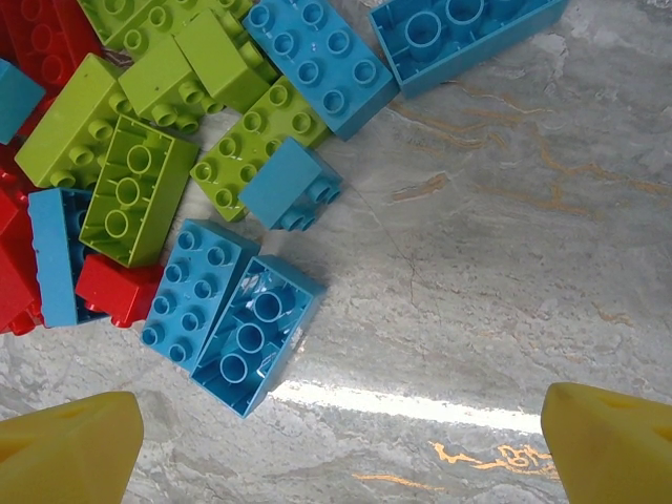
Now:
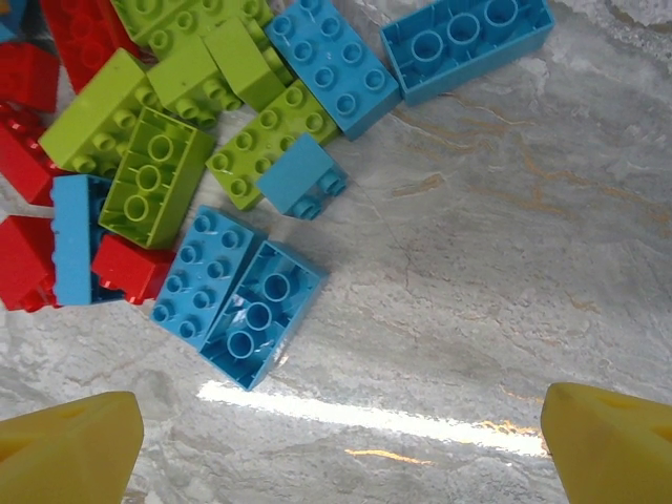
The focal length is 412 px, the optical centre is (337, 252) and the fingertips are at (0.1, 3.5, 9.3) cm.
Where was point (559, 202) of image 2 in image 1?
[582, 200]
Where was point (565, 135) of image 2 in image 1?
[588, 123]
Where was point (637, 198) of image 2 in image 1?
out of view
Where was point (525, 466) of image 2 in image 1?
[549, 495]
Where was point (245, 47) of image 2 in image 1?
[219, 44]
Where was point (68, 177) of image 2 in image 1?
[43, 193]
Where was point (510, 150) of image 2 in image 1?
[525, 143]
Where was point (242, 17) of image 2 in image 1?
[216, 9]
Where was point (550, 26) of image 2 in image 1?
out of view
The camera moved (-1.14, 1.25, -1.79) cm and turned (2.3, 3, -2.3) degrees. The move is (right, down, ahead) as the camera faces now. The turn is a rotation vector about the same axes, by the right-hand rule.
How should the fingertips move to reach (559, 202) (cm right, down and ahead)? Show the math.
Match in image 1: (582, 200)
Lens distortion: small
Corrected for the turn = (582, 200) rotated by (-2.3, -3, 2.3) degrees = (554, 227)
Parallax in y = 227 - 202 = 25 px
Pixels from centre = 227 - 252 = -25 px
Depth = (focal length * move down - pixels from centre * move ahead) / parallax = (412 * 1.25 - (-25) * (-1.79)) / 25 = (515 - 44.75) / 25 = 470.25 / 25 = 18.8 cm
Right of the camera = (x - centre x) * depth / focal length = (559 - 337) * 18.8 / 412 = 10.1 cm
Down from the camera = (y - centre y) * depth / focal length = (202 - 252) * 18.8 / 412 = -2.3 cm
Offset = (right, down, depth) - fingertips = (10.1, -2.3, 18.8) - (0.1, 3.5, 9.3) = (10.0, -5.8, 9.5) cm
If I closed now, would that point be between the fingertips? no
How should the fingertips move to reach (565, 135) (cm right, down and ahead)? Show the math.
Match in image 1: (588, 123)
Lens distortion: small
Corrected for the turn = (588, 123) rotated by (-2.3, -3, 2.3) degrees = (561, 154)
Parallax in y = 154 - 135 = 19 px
Pixels from centre = 154 - 252 = -98 px
Depth = (focal length * move down - pixels from centre * move ahead) / parallax = (412 * 1.25 - (-98) * (-1.79)) / 19 = (515 - 175.42) / 19 = 339.58 / 19 = 17.9 cm
Right of the camera = (x - centre x) * depth / focal length = (565 - 337) * 17.9 / 412 = 9.9 cm
Down from the camera = (y - centre y) * depth / focal length = (135 - 252) * 17.9 / 412 = -5.1 cm
Offset = (right, down, depth) - fingertips = (9.9, -5.1, 17.9) - (0.1, 3.5, 9.3) = (9.8, -8.6, 8.6) cm
If I closed now, would that point be between the fingertips? no
